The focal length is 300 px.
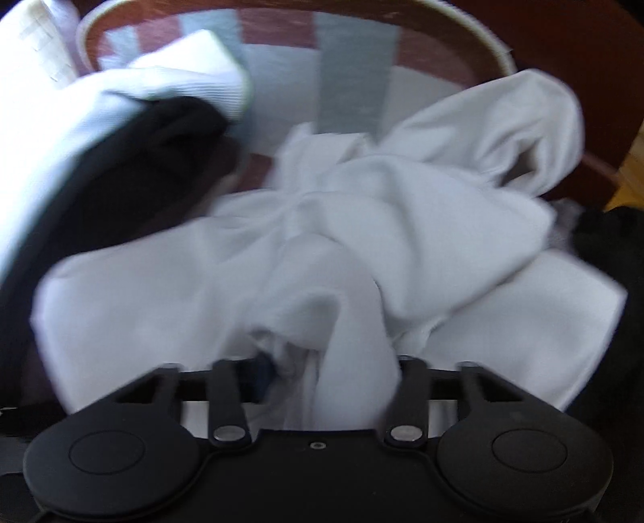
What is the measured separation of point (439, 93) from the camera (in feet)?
0.69

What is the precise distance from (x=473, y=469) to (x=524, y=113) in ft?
0.79

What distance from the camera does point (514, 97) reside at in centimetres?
15.9

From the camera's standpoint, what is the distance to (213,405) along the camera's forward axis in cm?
6.8

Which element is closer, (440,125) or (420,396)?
(420,396)

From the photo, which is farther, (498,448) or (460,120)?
(460,120)

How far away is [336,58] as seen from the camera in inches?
7.93

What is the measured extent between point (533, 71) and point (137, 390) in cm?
30.0

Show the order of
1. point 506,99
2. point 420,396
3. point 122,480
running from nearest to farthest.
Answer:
point 122,480, point 420,396, point 506,99

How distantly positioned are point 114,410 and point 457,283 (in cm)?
12.7

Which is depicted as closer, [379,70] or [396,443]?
[396,443]

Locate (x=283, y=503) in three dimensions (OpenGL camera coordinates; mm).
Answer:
(-5, -36, -39)

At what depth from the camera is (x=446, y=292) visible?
117 millimetres

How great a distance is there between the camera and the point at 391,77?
20.7cm

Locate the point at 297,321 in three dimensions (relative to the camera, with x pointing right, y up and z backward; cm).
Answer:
(-0.6, -1.3, -9.7)

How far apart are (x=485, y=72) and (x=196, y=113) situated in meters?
0.23

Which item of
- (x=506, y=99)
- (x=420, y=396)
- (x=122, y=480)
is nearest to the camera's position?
(x=122, y=480)

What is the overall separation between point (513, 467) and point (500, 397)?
0.03m

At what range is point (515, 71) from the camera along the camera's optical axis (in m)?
0.15

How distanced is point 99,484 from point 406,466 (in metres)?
0.06

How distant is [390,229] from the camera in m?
0.12

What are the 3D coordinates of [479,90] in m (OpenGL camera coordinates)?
(0.127, 0.148, -0.174)

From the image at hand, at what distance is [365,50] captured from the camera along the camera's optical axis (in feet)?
0.62
